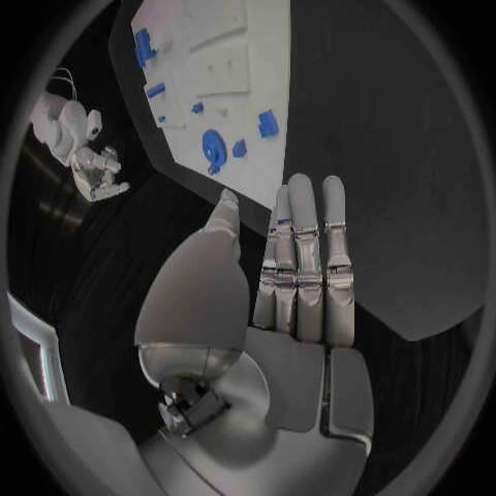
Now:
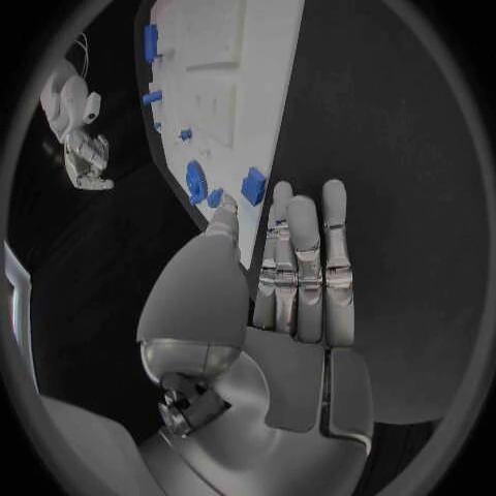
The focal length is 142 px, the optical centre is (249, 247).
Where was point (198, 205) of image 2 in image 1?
[217, 174]
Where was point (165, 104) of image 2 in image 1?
[169, 93]
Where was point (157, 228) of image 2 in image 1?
[173, 231]
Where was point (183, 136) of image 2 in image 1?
[195, 110]
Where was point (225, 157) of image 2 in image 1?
[244, 107]
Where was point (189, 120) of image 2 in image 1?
[201, 93]
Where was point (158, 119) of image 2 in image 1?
[162, 112]
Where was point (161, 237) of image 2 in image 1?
[179, 237]
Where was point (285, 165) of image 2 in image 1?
[301, 91]
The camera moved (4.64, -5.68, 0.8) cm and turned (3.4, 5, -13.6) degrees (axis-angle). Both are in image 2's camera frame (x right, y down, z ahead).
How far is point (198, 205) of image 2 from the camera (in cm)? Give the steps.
Match in image 1: (217, 174)
Lens distortion: too large to triangulate
Depth ~ 31.0 cm
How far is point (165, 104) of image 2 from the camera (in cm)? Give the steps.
Match in image 1: (169, 93)
Lens distortion: too large to triangulate
Depth ~ 20.2 cm
